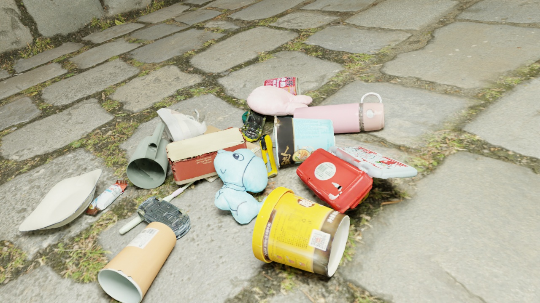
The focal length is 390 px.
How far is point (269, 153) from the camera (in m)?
0.84
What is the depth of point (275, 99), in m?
0.95
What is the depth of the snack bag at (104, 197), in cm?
84.8
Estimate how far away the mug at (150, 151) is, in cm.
87.1
